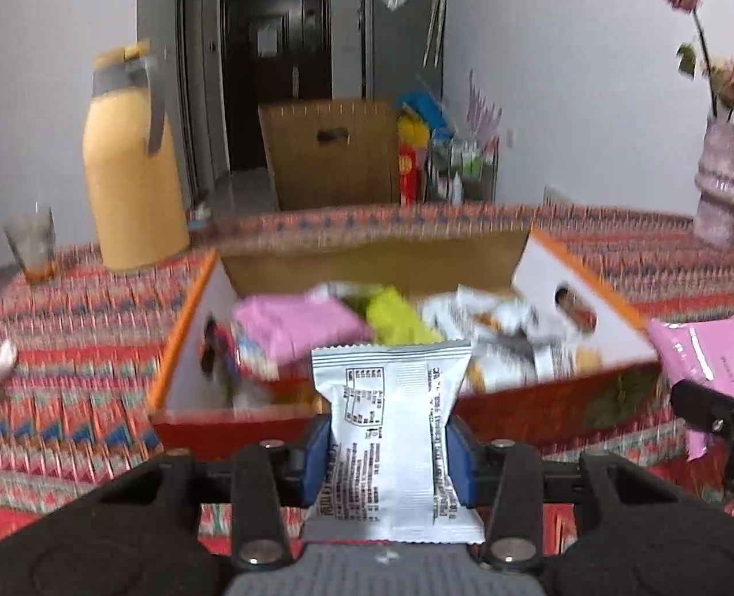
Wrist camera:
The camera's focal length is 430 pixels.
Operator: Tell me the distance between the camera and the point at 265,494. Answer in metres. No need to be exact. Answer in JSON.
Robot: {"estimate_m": 0.08}
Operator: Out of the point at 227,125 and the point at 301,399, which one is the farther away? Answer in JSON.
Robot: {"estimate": "point at 227,125"}
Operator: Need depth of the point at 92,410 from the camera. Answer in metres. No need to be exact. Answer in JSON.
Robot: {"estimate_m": 0.30}
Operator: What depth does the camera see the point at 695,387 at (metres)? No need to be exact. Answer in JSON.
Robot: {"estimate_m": 0.16}
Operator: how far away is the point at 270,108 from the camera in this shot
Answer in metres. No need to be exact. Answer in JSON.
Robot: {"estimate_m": 1.09}
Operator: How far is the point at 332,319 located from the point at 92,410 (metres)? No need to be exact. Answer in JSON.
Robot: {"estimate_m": 0.23}
